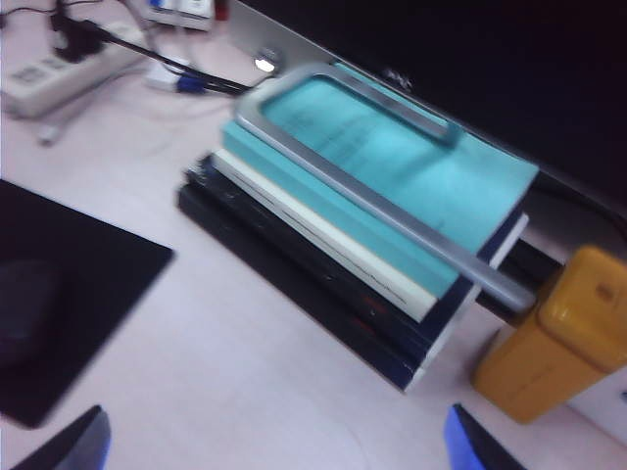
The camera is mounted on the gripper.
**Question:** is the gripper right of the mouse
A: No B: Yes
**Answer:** B: Yes

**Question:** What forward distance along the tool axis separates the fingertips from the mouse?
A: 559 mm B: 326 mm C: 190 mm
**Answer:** C: 190 mm

